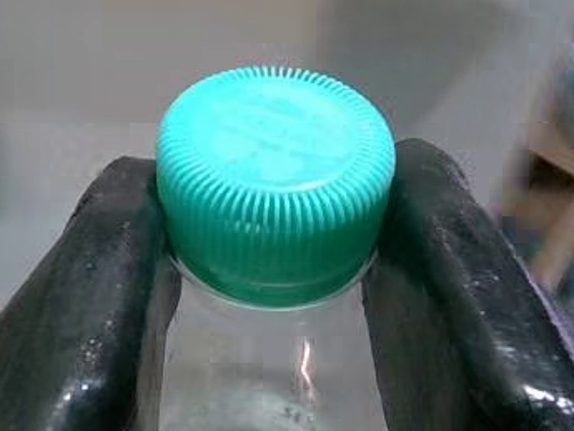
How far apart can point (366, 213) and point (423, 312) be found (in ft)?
0.04

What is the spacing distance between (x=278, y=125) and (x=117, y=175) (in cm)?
2.1

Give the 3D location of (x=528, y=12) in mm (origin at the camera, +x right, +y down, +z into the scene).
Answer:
(89, -76, 255)

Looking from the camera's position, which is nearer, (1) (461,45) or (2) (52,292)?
(2) (52,292)

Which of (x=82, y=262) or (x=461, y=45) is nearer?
(x=82, y=262)

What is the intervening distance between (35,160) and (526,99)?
0.773 feet

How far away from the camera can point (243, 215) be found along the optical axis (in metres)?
0.08

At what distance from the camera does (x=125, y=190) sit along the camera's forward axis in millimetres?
79

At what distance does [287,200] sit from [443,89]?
0.778 feet

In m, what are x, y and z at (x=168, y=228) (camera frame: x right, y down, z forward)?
(-0.014, 0.002, 0.082)

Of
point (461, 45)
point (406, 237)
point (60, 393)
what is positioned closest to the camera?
point (60, 393)

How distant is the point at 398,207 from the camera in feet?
0.27

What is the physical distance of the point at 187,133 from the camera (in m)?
0.08

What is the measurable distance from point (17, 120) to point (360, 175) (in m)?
0.29

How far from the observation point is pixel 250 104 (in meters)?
0.09

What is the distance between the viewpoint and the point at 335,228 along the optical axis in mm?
79

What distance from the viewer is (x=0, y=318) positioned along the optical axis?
6.6 centimetres

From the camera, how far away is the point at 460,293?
68 millimetres

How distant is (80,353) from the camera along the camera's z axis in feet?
0.20

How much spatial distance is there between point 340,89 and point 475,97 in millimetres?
210

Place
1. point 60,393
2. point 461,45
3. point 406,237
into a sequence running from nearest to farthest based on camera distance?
point 60,393 → point 406,237 → point 461,45

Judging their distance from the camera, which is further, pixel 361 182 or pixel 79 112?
pixel 79 112

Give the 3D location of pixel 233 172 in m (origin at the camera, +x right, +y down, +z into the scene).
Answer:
(-0.006, -0.005, 0.078)
